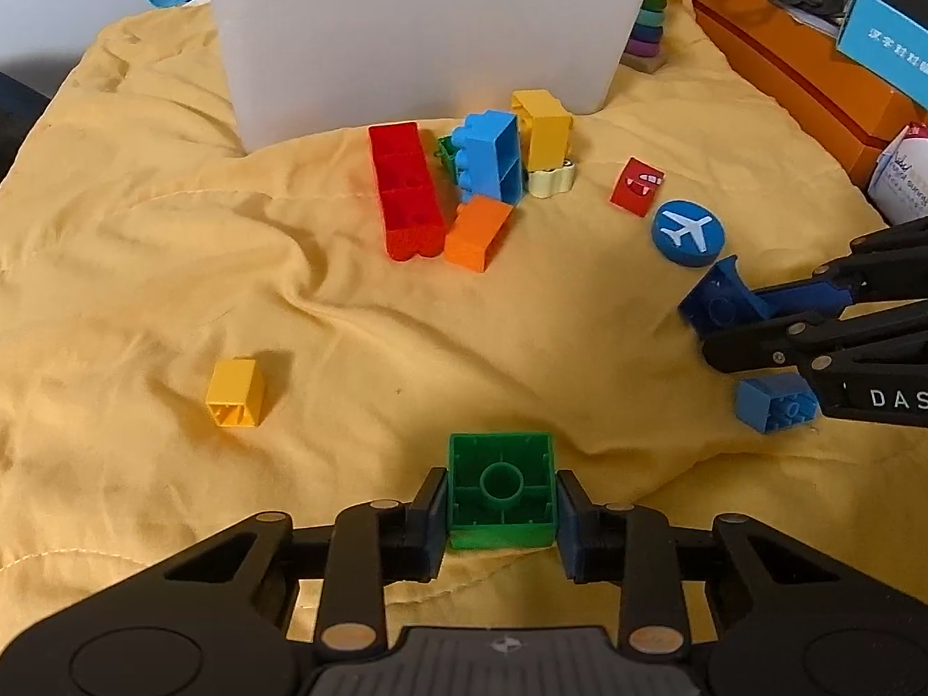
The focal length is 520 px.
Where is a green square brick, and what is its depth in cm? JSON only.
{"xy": [502, 489], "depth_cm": 14.1}
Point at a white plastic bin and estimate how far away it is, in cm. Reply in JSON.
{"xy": [418, 3], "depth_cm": 19.9}
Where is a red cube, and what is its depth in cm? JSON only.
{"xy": [638, 186], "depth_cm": 23.7}
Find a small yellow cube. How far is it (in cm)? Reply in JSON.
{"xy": [237, 392], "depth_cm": 15.1}
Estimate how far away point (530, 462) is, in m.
0.145
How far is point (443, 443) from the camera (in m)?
0.167
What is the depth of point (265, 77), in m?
0.202
